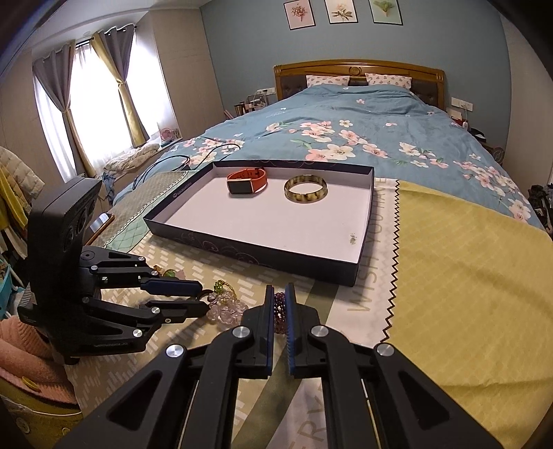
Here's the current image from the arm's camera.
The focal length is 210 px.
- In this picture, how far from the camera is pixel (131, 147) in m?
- 1.952 m.
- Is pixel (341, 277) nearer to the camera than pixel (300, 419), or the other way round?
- Pixel (300, 419).
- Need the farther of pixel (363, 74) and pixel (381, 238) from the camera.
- Pixel (363, 74).
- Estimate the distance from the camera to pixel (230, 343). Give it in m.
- 0.072 m.
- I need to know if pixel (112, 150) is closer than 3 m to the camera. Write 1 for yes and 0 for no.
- 1
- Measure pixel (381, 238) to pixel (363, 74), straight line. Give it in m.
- 2.118 m.
